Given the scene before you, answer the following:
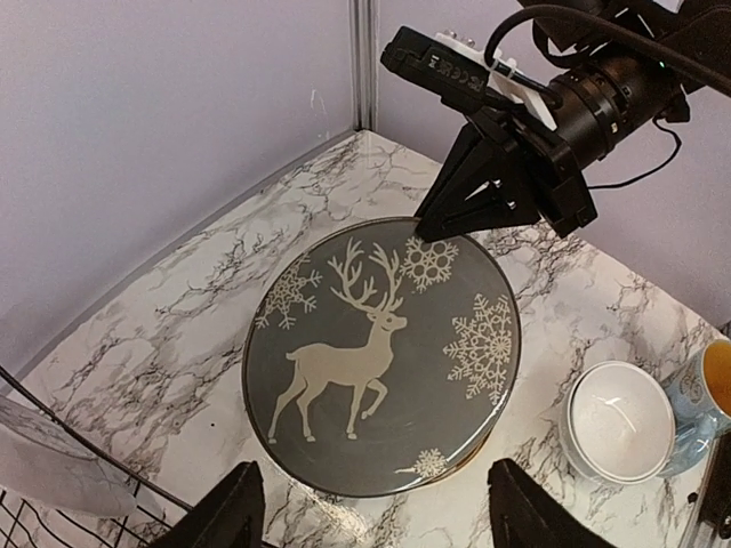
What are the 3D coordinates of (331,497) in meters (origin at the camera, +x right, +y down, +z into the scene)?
(-0.036, 0.190, 0.304)

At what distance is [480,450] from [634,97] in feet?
1.017

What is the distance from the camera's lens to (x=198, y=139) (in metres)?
0.462

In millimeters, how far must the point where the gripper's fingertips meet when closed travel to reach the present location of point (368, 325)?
167

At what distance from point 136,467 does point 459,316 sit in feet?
1.128

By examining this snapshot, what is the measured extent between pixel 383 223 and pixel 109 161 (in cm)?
36.1

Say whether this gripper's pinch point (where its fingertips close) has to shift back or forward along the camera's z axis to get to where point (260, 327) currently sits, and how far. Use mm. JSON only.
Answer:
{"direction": "forward", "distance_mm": 134}

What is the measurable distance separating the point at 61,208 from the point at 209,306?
225 mm

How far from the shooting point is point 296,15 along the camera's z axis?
45.6 centimetres

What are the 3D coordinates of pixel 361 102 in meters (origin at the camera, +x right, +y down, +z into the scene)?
(-0.020, -0.329, 0.655)

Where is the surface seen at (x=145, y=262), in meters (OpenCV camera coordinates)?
(-0.316, -0.028, 0.475)

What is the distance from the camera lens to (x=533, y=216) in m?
0.224

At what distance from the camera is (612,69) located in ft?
0.570

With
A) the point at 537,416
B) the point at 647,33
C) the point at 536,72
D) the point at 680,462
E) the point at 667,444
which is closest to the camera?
the point at 647,33

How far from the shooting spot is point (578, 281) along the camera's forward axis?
44.9cm

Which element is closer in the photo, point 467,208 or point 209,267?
point 467,208

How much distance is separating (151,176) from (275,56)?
24.2cm

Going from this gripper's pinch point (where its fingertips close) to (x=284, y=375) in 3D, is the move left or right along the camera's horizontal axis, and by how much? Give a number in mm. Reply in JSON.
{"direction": "left", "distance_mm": 57}

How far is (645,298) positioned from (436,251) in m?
0.367

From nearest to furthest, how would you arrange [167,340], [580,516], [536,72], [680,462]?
[680,462] < [580,516] < [167,340] < [536,72]

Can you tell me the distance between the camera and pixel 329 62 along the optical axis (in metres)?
0.557

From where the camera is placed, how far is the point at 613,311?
41.9 centimetres

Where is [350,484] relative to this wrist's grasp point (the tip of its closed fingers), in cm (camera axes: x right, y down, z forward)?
(-1.8, 9.6, 16.5)

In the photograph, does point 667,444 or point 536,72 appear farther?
point 536,72

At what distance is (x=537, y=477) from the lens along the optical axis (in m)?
0.307

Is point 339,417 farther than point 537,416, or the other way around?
point 537,416

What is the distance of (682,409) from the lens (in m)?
0.258
